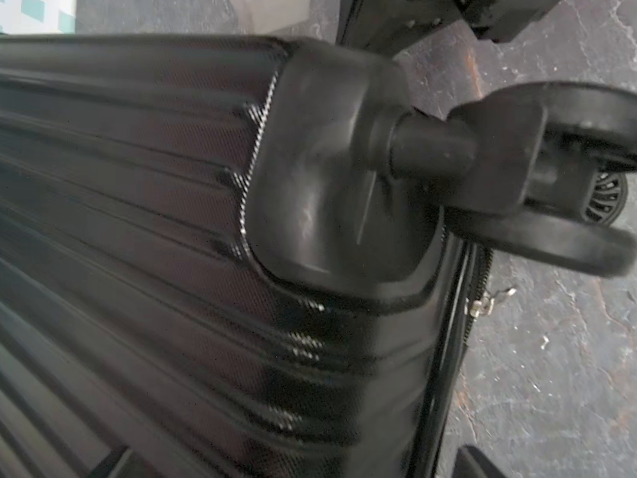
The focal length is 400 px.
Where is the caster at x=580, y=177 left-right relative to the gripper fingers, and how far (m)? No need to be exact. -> 0.08 m to the right
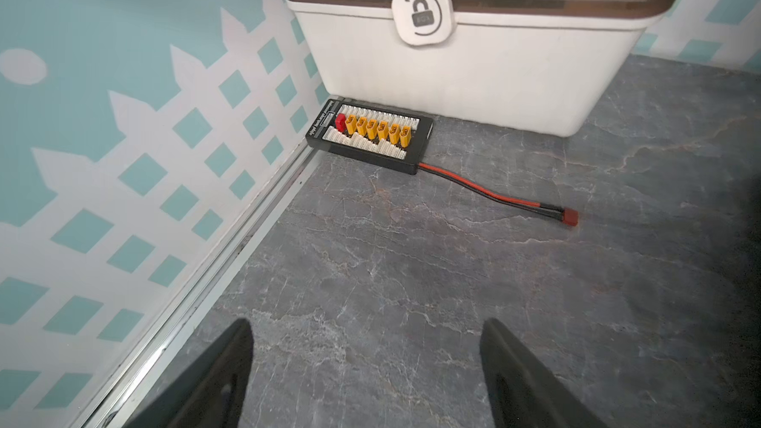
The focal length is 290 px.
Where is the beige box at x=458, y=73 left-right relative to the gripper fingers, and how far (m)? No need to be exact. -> 0.10 m to the right
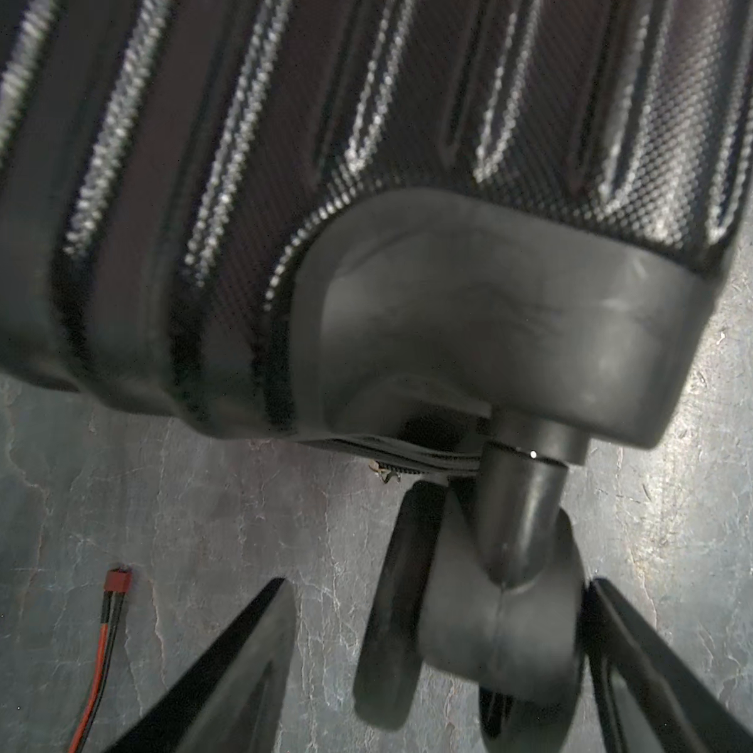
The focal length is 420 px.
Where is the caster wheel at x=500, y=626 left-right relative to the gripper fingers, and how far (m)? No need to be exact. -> 0.01 m to the right
